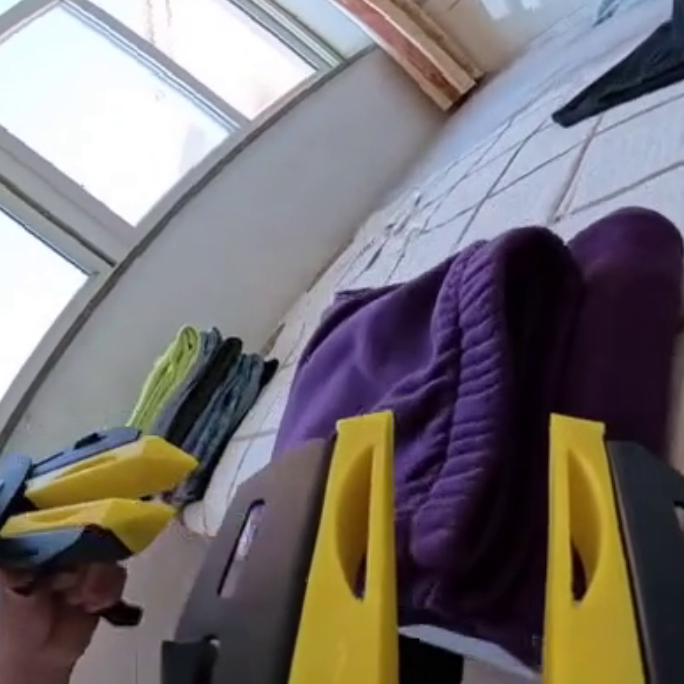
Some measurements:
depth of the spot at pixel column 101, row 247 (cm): 147.7
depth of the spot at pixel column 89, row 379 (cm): 123.5
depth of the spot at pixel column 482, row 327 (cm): 18.6
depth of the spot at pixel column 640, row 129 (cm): 40.1
